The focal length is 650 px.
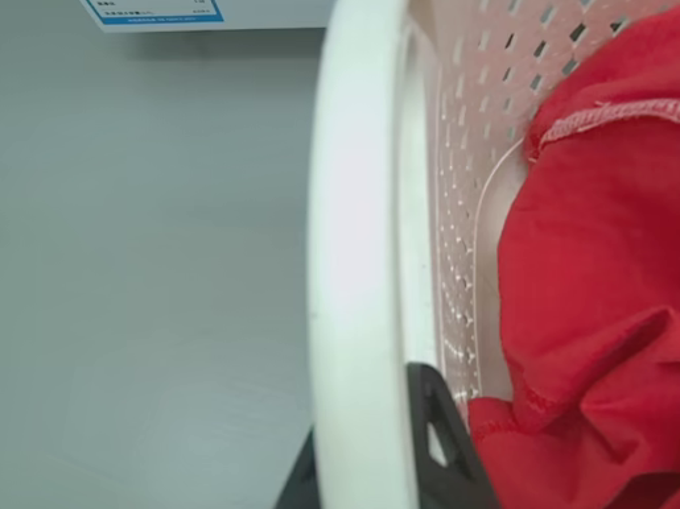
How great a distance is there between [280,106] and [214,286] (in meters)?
0.076

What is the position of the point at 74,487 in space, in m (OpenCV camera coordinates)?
(-0.103, 0.090, 0.243)

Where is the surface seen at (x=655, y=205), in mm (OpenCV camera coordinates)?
(81, -13, 164)

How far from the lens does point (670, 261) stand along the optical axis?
0.164 metres

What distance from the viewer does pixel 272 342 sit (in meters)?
0.250

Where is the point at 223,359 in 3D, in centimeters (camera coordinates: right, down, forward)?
(-4.5, 4.1, 25.0)

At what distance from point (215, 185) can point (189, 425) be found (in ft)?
0.312

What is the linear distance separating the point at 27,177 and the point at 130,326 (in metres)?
0.074

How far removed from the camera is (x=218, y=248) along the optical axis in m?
0.260

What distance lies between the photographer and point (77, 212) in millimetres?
267

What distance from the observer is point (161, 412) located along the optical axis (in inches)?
9.73

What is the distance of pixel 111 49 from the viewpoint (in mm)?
280

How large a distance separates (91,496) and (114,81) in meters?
0.166

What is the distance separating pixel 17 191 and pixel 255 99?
10.2 centimetres

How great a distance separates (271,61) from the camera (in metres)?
0.274

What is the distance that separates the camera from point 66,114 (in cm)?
27.6

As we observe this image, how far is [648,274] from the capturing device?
167mm
